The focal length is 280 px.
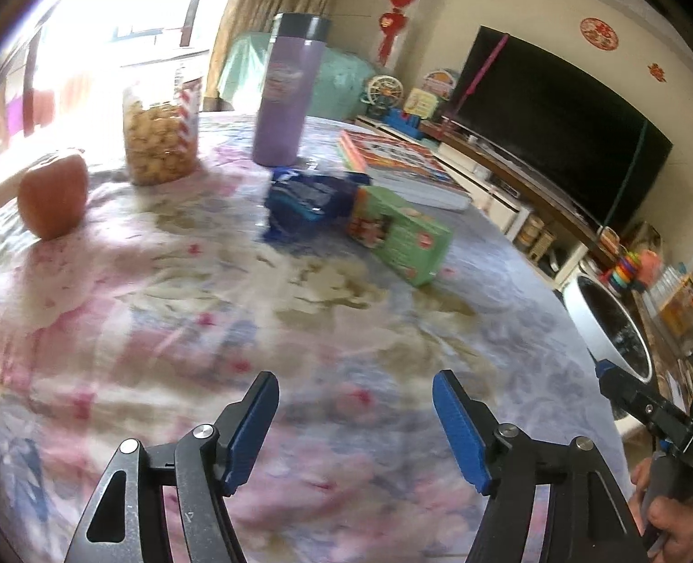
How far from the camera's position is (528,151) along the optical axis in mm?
1102

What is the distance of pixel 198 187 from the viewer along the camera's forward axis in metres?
0.25

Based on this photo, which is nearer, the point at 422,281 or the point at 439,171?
the point at 422,281

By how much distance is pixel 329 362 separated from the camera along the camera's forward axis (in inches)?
5.92

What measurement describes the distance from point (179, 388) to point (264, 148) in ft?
0.91

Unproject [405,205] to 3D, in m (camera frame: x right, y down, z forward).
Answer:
(0.048, -0.063, 0.224)

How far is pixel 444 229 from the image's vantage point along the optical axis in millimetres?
204

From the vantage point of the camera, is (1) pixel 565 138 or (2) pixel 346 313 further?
(1) pixel 565 138

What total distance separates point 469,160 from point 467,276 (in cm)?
127.2

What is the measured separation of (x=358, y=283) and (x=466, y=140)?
146.2 centimetres

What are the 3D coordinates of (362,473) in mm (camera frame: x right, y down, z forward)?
(7, 91, 111)

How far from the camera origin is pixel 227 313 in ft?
0.51

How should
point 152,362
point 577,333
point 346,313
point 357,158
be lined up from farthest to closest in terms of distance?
1. point 357,158
2. point 577,333
3. point 346,313
4. point 152,362

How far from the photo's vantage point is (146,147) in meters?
0.21

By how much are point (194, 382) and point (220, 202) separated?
0.17 metres

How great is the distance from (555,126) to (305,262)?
4.855ft

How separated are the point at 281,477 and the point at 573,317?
343 mm

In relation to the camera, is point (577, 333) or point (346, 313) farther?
point (577, 333)

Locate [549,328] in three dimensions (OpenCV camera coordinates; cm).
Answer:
(19.8, 4.2, 22.2)

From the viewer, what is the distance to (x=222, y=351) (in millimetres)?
138

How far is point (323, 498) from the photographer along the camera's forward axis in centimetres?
9.9

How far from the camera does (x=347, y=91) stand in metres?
1.42

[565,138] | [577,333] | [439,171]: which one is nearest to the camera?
[577,333]
